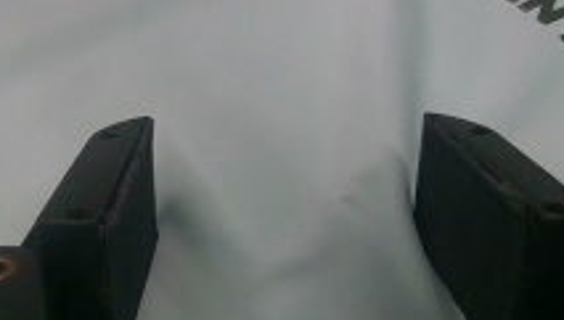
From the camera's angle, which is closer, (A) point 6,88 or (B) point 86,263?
(B) point 86,263

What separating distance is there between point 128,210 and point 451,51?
8.7 centimetres

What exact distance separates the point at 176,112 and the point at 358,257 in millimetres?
48

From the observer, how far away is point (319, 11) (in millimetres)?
136

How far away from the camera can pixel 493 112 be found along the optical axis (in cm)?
12.4

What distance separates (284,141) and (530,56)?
0.06m

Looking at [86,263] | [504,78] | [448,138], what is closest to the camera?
[86,263]

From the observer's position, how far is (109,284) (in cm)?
6.6

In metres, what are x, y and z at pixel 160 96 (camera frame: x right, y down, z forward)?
(-0.027, -0.014, 0.123)

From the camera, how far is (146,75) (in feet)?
0.41

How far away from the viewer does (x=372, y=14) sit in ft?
0.45

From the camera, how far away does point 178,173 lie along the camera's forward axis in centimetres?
11.4

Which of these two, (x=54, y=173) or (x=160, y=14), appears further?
(x=160, y=14)

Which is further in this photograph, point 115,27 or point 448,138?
point 115,27

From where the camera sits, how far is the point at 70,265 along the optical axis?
0.07 meters

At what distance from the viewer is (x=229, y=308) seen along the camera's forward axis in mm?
103

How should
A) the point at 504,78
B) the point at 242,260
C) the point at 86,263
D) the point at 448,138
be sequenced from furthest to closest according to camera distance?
1. the point at 504,78
2. the point at 242,260
3. the point at 448,138
4. the point at 86,263

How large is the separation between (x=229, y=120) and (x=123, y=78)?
0.086 ft

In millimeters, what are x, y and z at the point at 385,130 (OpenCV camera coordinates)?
(21, -6, 121)

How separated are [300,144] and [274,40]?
2.8cm

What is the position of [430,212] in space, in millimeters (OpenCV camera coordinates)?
(23, 8, 94)

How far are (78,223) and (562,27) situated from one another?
0.391ft

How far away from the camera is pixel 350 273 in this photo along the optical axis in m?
0.11
